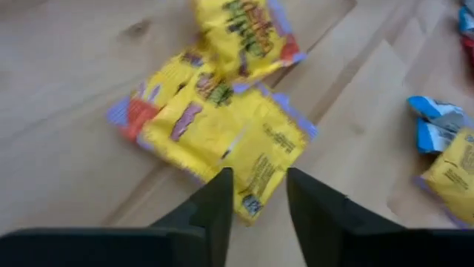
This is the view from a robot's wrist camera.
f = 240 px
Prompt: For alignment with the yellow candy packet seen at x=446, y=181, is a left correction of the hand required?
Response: no

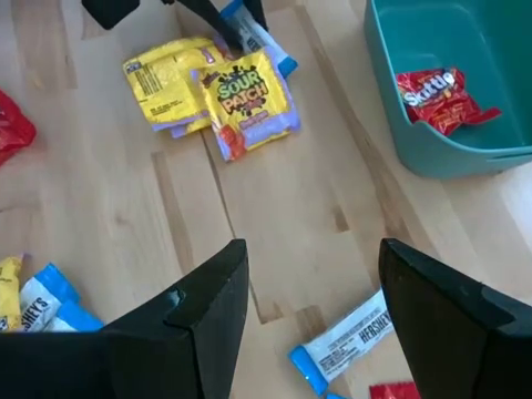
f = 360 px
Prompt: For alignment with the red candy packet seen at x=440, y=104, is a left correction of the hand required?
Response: no

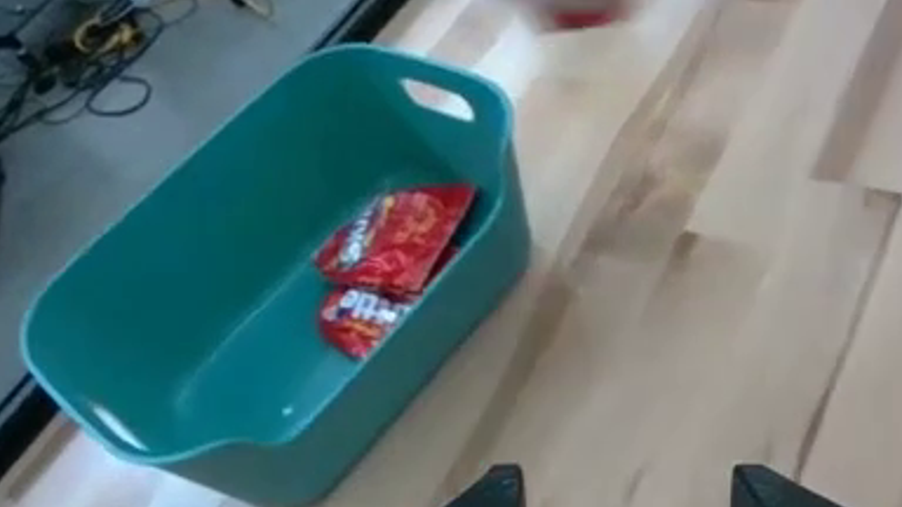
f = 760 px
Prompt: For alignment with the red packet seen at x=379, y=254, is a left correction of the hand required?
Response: yes

